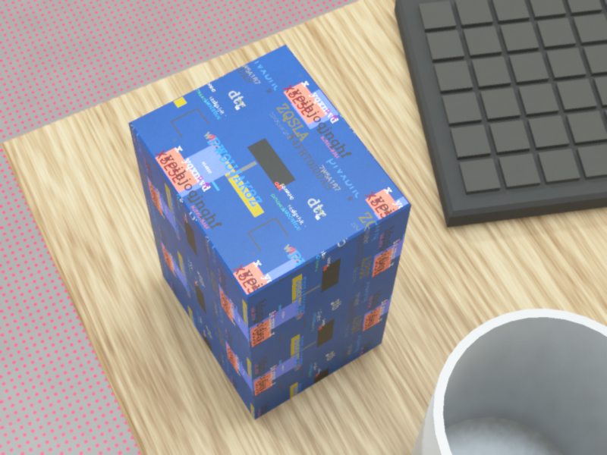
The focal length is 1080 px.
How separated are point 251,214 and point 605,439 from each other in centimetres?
16.1

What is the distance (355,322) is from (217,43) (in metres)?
1.125

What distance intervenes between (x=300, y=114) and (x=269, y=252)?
0.182 feet

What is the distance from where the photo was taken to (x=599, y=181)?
19.93 inches

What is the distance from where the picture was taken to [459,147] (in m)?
0.510

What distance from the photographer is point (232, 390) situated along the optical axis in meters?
0.470

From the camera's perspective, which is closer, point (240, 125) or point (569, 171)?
point (240, 125)

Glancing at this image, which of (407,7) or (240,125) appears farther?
(407,7)

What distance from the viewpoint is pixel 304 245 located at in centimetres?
36.1

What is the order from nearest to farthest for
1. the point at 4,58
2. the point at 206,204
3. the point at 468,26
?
1. the point at 206,204
2. the point at 468,26
3. the point at 4,58

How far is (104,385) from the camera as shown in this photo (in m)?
1.274

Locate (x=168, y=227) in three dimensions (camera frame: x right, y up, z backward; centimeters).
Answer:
(-5.2, 0.0, -41.7)

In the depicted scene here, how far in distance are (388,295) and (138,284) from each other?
0.408 feet

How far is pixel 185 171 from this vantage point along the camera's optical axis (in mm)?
373

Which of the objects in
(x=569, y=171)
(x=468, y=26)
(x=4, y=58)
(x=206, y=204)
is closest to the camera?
(x=206, y=204)

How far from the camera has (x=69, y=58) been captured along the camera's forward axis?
1496 millimetres

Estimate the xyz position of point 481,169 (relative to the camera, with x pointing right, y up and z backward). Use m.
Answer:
(0.083, 0.027, -0.505)

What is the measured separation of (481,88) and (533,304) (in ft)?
0.363

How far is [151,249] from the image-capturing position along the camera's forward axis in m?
0.501

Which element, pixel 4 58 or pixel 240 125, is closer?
pixel 240 125

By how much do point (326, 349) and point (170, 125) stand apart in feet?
0.389

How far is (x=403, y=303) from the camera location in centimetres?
49.0

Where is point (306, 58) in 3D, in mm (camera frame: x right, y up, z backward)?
(2, 87, -554)
